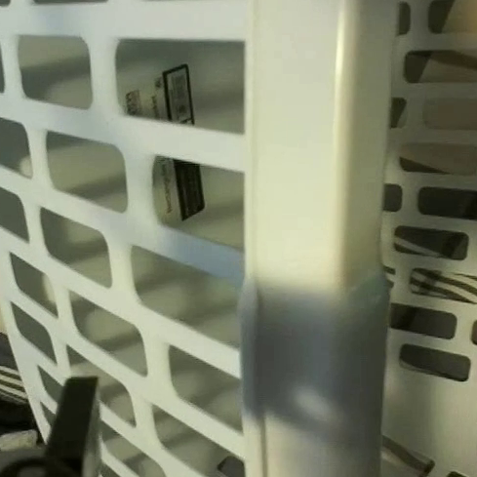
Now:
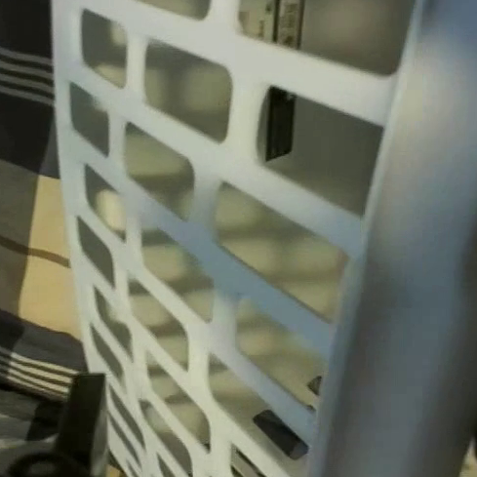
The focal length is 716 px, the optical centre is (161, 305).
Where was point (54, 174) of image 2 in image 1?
hidden
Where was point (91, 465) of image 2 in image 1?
on the gripper
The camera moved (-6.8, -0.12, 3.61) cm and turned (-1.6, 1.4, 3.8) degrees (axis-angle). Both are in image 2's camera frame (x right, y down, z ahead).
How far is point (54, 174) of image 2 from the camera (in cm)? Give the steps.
Match in image 1: hidden, so can't triangulate
Depth by eye: about 62.8 cm
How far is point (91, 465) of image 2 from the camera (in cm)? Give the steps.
Match in image 1: it moves with the camera, so can't triangulate
Depth by eye: about 12.9 cm
